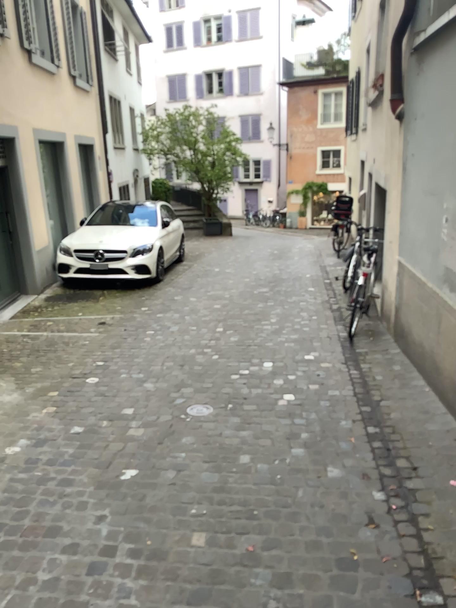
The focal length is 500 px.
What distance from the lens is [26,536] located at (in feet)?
7.48

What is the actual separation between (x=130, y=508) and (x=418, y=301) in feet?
9.42

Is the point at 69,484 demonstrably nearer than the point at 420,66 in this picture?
Yes

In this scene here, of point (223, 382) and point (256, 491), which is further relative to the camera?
point (223, 382)

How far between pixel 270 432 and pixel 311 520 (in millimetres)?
891

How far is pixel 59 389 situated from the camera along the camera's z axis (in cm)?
403

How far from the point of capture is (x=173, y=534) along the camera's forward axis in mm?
2281

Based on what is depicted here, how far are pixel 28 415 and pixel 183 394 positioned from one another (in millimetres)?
1131

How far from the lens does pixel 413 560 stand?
6.84 feet

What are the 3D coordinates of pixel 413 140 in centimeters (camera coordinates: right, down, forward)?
(157, -133, 418)

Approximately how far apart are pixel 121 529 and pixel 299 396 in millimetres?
1816

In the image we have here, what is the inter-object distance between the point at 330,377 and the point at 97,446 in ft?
6.46

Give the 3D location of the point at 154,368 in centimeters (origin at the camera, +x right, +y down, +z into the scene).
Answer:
(-66, 64, 448)

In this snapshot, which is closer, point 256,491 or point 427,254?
point 256,491

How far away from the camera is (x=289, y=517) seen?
2.38m

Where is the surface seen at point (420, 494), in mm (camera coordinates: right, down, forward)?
(984, 1001, 2520)

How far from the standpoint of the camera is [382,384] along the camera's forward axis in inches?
153

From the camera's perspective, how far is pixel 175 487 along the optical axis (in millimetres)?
2646

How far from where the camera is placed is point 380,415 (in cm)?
339

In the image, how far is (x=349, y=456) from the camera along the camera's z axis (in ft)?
9.56

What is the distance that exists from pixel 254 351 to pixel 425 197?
2074mm
